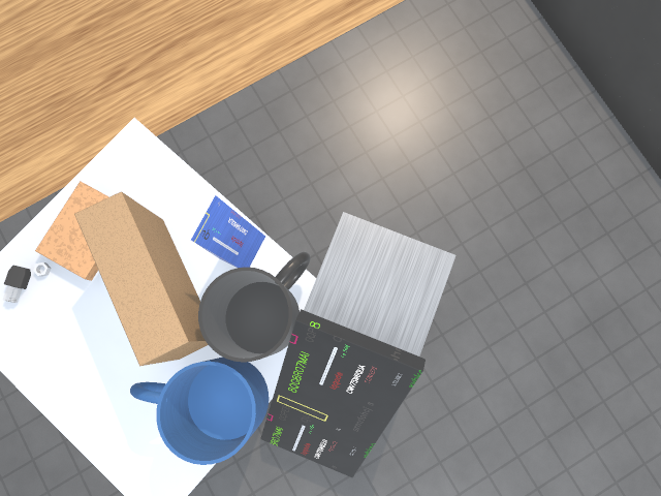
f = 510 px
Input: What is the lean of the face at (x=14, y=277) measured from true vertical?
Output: 90°
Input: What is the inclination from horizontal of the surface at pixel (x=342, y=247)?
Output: 0°
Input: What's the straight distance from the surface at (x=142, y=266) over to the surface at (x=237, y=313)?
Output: 13 cm
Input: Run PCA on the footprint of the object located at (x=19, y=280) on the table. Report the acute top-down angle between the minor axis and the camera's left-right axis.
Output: 15°
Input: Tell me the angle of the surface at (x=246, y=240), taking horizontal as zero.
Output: 74°
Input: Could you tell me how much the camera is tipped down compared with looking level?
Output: 81°
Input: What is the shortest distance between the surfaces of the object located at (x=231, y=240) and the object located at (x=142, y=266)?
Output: 4 cm
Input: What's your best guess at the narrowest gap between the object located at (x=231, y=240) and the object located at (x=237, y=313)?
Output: 1 cm
